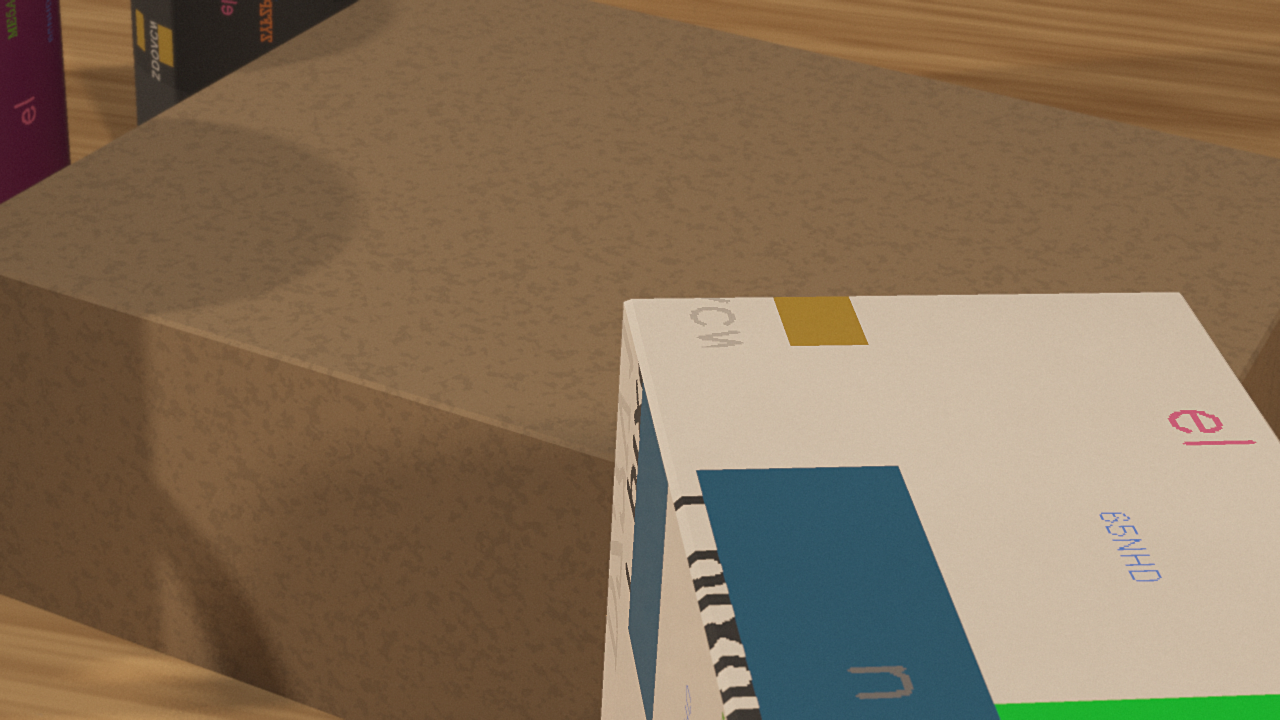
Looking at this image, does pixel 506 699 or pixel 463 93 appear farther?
pixel 463 93

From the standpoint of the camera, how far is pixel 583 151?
0.518m

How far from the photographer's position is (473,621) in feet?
1.450

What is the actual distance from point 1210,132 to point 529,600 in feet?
1.230

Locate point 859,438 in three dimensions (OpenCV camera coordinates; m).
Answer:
(0.023, 0.008, 0.256)

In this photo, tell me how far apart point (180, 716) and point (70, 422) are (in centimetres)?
6.0

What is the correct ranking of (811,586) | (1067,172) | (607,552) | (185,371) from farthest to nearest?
(1067,172), (185,371), (607,552), (811,586)

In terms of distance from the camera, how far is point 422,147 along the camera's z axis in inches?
20.31

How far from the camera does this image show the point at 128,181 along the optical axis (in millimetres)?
494

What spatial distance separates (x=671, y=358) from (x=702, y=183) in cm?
24.2

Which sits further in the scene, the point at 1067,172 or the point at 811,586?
the point at 1067,172

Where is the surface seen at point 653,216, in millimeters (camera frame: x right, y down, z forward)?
(3, -29, 493)

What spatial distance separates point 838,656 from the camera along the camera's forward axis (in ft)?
0.728

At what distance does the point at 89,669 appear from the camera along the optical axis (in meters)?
0.479

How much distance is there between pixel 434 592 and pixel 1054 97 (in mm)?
373

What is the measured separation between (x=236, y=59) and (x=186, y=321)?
0.184 meters

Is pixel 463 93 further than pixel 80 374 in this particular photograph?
Yes

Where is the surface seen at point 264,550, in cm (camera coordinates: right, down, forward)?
(-7.0, 3.6, 45.8)

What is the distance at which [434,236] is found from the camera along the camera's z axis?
0.480 m

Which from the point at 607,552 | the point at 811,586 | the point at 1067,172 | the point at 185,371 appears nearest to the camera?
the point at 811,586

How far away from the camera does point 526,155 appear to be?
1.690 ft

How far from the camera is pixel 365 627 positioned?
455 mm

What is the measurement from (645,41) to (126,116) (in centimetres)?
20.0
